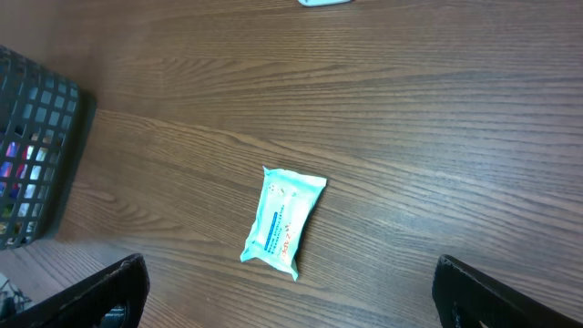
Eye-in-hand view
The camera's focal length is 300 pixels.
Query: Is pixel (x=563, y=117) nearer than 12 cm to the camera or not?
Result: No
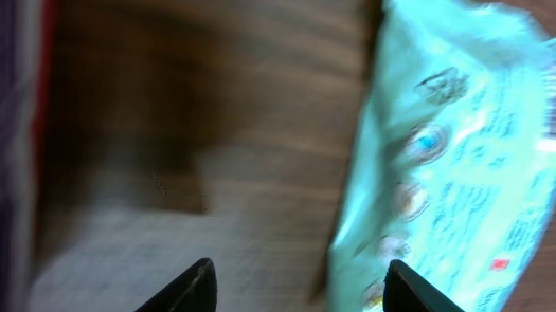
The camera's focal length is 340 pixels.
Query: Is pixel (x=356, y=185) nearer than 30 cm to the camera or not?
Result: Yes
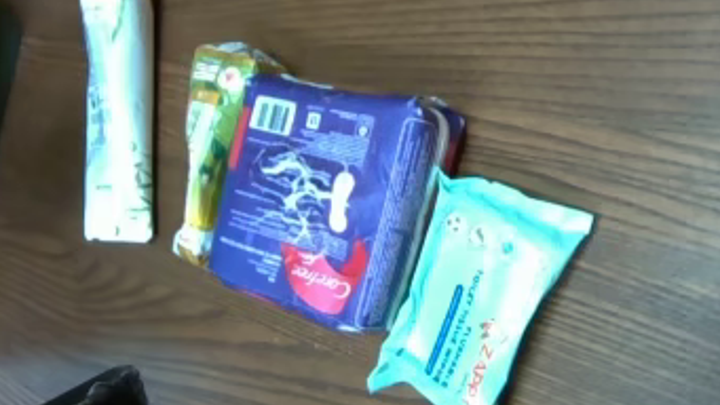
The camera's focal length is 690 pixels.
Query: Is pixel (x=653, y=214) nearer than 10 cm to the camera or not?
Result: No
